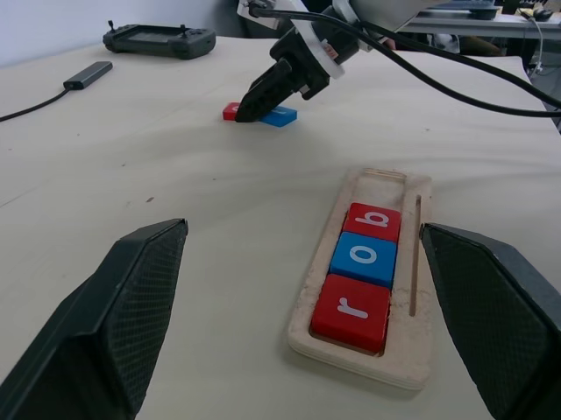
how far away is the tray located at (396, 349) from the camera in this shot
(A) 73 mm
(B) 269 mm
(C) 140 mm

C

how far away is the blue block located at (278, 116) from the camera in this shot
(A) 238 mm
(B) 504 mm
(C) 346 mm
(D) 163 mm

C

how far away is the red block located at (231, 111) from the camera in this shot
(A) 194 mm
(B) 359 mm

B

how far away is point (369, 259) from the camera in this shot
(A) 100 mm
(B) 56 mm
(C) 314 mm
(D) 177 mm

D

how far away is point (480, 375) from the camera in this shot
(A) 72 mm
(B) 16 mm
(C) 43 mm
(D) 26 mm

A

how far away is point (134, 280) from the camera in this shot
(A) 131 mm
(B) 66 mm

B

